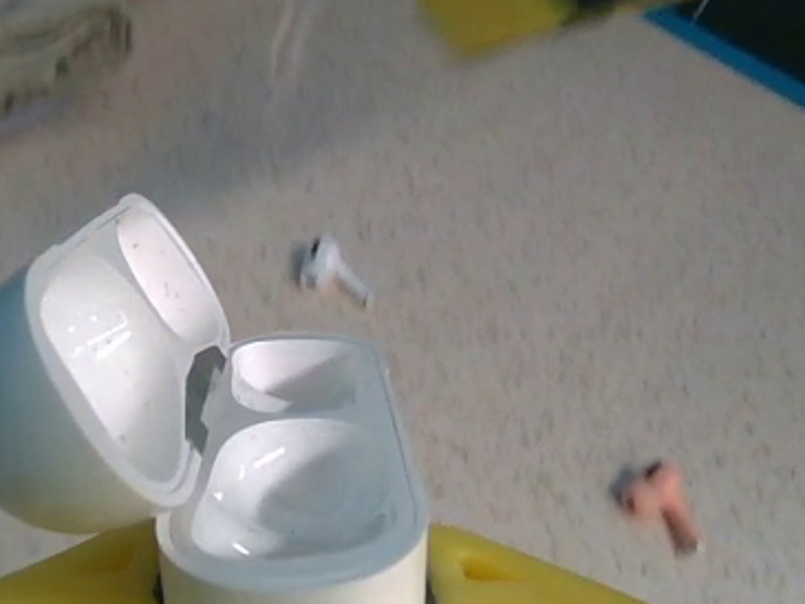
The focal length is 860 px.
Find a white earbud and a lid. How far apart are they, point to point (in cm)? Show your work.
White earbud: pixel (323, 263), depth ≈ 33.6 cm
Lid: pixel (82, 367), depth ≈ 6.1 cm
Gap across the image ≈ 2.8 cm
Depth gap = 33.6 - 6.1 = 27.5 cm
Total distance = √(gap across the image² + depth gap²) = √(2.8² + 27.5²) = 27.6 cm
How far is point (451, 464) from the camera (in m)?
0.294
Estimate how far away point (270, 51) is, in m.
0.467
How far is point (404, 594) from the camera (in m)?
0.062
